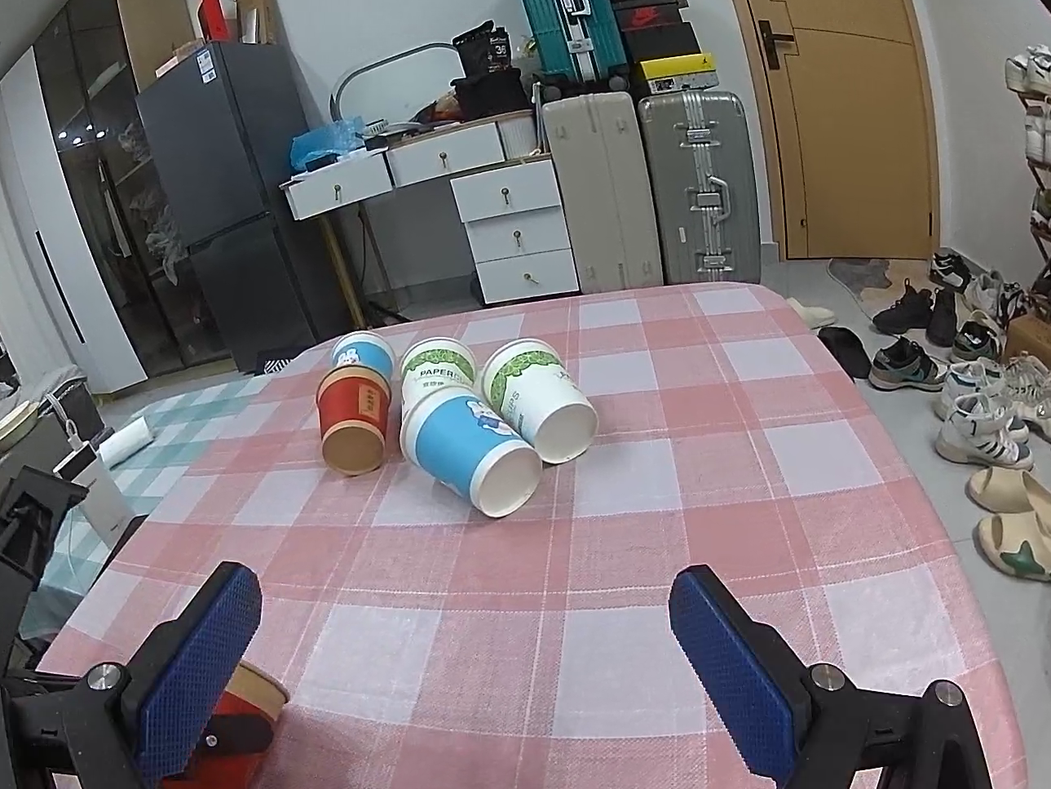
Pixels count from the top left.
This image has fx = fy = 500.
The physical width of the red cup seen at (353, 401) comes out to 6.1 centimetres.
The span of the red cup seen at (353, 401) along its longest direction is 10.3 centimetres.
